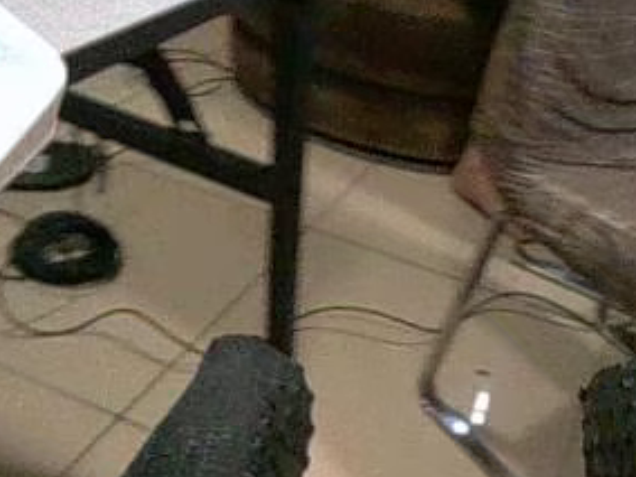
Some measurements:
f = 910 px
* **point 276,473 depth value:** 3.2 inches
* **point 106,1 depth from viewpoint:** 19.3 inches
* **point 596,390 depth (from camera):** 3.9 inches
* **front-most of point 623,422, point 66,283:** point 623,422
